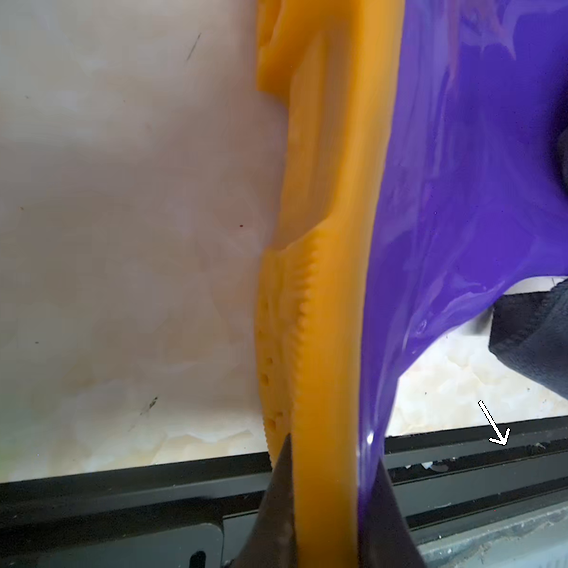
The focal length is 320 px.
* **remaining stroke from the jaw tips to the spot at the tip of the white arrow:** 3 in.
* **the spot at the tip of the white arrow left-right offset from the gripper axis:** 5 in right.
